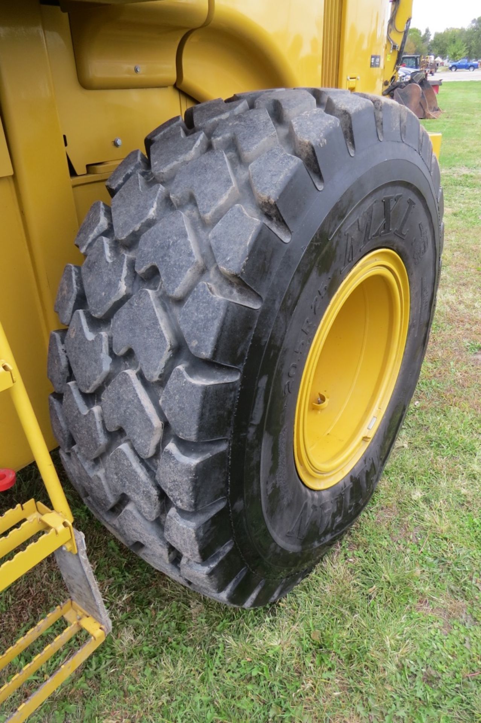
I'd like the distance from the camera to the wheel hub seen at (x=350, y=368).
2217 millimeters from the camera.
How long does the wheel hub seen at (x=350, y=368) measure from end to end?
Maybe 688 millimeters.
